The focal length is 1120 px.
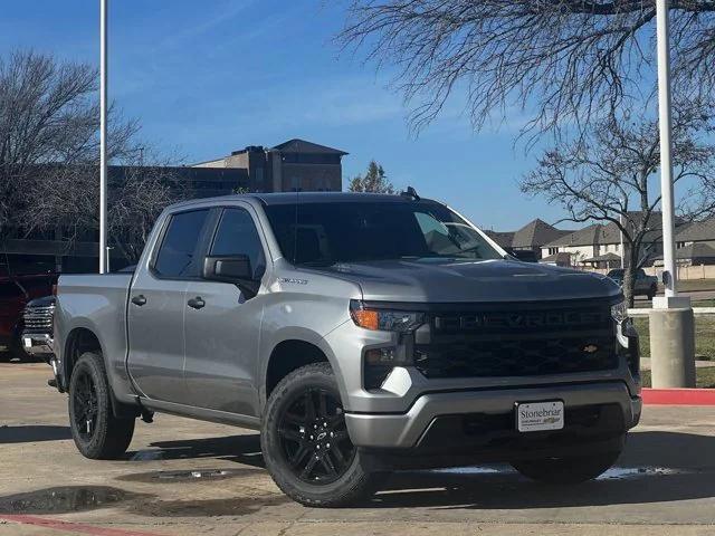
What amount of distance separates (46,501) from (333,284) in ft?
7.94

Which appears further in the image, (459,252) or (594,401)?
(459,252)

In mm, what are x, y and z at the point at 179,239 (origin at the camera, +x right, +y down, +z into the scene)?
(-1343, -215, 8477)

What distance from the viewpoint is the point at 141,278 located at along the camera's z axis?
8484mm

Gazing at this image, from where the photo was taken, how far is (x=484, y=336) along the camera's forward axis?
6246 mm

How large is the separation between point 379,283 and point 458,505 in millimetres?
1481

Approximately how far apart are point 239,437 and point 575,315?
460cm

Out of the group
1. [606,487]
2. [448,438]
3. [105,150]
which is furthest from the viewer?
[105,150]

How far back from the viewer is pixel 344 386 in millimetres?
6254

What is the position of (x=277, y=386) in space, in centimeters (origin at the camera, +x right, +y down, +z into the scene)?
(-48, 71, 673)

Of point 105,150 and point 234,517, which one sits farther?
point 105,150

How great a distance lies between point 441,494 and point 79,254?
48328 mm

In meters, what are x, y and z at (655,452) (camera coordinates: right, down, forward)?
(2.31, 1.43, 8.72)

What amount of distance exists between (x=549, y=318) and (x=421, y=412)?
97 cm

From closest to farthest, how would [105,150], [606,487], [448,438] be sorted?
1. [448,438]
2. [606,487]
3. [105,150]

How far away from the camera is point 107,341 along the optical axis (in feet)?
28.7

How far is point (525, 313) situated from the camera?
635 centimetres

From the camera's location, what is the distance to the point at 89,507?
23.0 feet

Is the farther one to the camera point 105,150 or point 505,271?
point 105,150

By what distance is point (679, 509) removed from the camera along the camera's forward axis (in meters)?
6.48

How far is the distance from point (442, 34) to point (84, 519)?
32.3 feet

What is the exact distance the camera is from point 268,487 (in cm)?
757

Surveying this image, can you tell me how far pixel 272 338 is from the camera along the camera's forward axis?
22.5 ft
